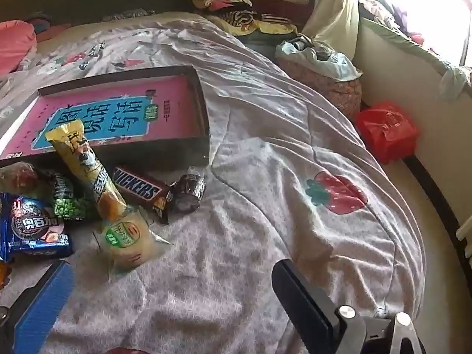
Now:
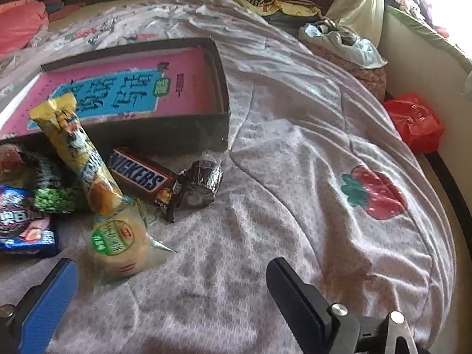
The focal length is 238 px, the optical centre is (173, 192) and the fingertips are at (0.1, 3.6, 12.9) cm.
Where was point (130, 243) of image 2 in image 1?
[137, 238]
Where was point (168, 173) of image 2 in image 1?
[162, 185]
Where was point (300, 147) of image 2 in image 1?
[269, 160]
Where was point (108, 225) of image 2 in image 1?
[117, 225]
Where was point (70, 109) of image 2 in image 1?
[80, 133]
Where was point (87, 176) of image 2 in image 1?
[97, 188]
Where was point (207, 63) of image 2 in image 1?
[189, 90]
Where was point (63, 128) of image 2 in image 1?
[76, 149]
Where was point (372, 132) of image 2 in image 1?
[336, 142]
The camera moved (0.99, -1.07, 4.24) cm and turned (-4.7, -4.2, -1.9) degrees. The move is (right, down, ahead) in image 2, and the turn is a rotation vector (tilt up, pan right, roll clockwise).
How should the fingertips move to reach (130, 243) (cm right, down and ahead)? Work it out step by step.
In image 1: (137, 238)
Lens distortion: small
With the camera's turn undone = (137, 238) rotated by (4.7, 4.2, 1.9) degrees = (154, 217)
Disparity in y = 217 − 243 = -26 px
Pixels from centre = 217 − 192 = 25 px
Depth = (focal length × move down − pixels from centre × move ahead) / disparity = (238 × (-1.07) − 25 × 4.24) / (-26) = (-254.66 − 106) / (-26) = -360.66 / (-26) = 13.9 cm
Right of the camera = (x − centre x) × depth / focal length = (130 − 173) × 13.9 / 238 = -2.5 cm
Down from the camera = (y − centre y) × depth / focal length = (243 − 192) × 13.9 / 238 = 3.0 cm
From the fingertips = (right, down, depth) − fingertips = (-2.5, 3.0, 13.9) − (0.1, 3.6, 12.9) = (-2.6, -0.6, 1.0) cm
Is that point where the fingertips would close? maybe
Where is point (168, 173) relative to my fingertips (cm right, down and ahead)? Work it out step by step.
In image 1: (162, 185)
Lens distortion: small
With the camera's turn undone = (162, 185) rotated by (4.7, 4.2, 1.9) degrees = (180, 165)
Disparity in x = 180 − 168 = 12 px
Pixels from centre = 180 − 173 = 7 px
Depth = (focal length × move right − pixels from centre × move ahead) / disparity = (238 × 0.99 − 7 × 4.24) / 12 = (235.62 − 29.68) / 12 = 205.94 / 12 = 17.2 cm
Right of the camera = (x − centre x) × depth / focal length = (168 − 173) × 17.2 / 238 = -0.4 cm
Down from the camera = (y − centre y) × depth / focal length = (173 − 192) × 17.2 / 238 = -1.4 cm
From the fingertips = (right, down, depth) − fingertips = (-0.4, -1.4, 17.2) − (0.1, 3.6, 12.9) = (-0.5, -5.0, 4.3) cm
Is that point where the fingertips would close? no
